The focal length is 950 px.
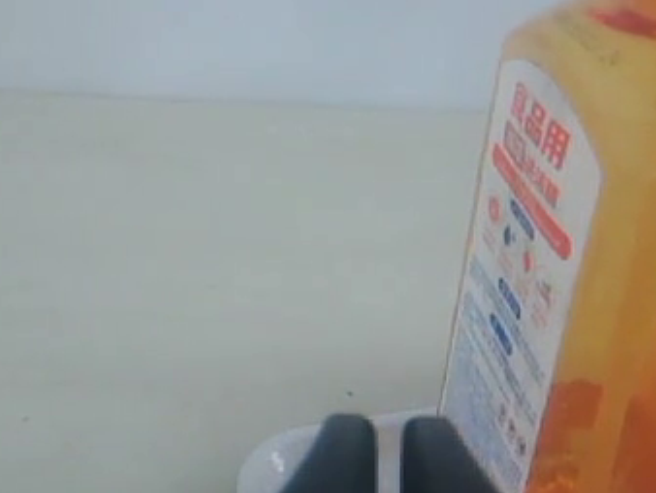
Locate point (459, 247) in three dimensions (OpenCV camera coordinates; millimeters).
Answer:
(75, 1, 544)

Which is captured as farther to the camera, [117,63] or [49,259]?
[117,63]

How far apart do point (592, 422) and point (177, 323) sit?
0.265 m

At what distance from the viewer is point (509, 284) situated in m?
0.259

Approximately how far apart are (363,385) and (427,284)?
9.5 centimetres

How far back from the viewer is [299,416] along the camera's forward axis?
0.413 meters

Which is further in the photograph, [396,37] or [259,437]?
[396,37]

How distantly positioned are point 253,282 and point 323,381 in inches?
3.49

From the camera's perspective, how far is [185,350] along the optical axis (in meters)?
0.451

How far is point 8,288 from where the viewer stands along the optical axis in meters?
0.489

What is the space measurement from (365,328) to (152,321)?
0.339ft

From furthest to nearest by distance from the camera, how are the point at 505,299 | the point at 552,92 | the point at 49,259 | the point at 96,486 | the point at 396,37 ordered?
the point at 396,37 > the point at 49,259 > the point at 96,486 > the point at 505,299 > the point at 552,92

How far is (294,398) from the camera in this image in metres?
0.423

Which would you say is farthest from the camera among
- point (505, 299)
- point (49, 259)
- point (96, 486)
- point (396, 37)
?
point (396, 37)

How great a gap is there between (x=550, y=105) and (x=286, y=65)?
485 mm

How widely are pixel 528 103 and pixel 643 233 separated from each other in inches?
1.91

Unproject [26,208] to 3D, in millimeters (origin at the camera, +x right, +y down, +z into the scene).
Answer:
(-170, -21, 558)

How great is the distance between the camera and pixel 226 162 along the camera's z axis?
0.625m

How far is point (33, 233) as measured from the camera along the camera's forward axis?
0.536 meters

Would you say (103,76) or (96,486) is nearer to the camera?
(96,486)

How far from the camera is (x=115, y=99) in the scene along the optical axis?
70.2 cm

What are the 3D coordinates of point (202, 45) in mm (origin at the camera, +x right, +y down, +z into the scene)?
(-88, -142, 687)

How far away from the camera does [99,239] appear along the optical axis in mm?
533
